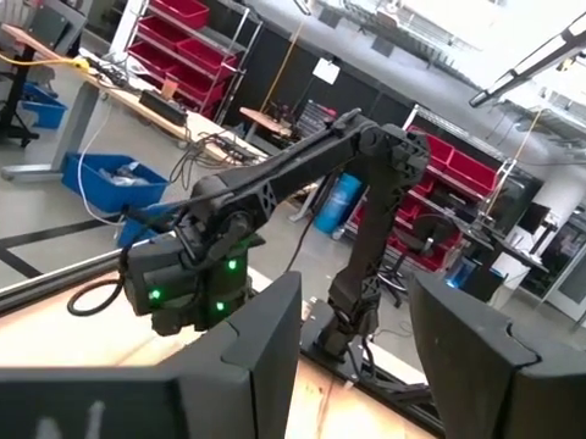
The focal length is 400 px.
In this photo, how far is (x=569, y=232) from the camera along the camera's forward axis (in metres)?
4.347

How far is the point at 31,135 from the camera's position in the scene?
285.4cm

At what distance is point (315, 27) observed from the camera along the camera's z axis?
468.4 centimetres

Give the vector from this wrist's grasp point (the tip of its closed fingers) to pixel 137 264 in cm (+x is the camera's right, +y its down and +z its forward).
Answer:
(-17.1, 2.4, 29.2)

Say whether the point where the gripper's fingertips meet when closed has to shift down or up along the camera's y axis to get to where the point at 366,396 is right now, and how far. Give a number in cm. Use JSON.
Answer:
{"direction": "down", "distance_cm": 27.7}

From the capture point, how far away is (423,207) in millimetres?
3779

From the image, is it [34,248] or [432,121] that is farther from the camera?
[432,121]

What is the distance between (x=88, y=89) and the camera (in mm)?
2580

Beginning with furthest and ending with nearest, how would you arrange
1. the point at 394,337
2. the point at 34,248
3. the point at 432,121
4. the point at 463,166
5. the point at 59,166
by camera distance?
the point at 432,121
the point at 463,166
the point at 394,337
the point at 59,166
the point at 34,248

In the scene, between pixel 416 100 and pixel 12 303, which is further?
pixel 416 100

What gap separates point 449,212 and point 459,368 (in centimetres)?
400.0

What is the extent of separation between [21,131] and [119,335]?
2.867 m

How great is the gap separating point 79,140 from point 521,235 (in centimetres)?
374.3

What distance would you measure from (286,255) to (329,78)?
7.463 ft

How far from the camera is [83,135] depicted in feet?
8.977

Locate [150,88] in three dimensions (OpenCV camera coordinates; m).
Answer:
(-0.907, -0.843, 2.607)

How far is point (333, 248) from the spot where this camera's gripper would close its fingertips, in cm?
402.8

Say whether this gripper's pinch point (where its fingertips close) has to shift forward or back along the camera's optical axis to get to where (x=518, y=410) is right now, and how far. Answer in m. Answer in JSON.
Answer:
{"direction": "back", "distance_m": 0.053}

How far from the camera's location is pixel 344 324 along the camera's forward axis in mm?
655

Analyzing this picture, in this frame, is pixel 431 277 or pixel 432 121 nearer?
pixel 431 277

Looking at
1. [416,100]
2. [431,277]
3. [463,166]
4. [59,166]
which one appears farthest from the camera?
[416,100]

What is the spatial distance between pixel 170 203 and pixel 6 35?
1.311 meters

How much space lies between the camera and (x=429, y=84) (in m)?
4.574

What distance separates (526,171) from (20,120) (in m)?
4.826

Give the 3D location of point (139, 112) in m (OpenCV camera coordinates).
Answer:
(-0.776, -0.545, 2.074)

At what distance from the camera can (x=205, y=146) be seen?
78.67 inches

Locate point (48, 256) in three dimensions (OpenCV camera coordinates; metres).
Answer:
(-1.156, 0.177, 1.948)
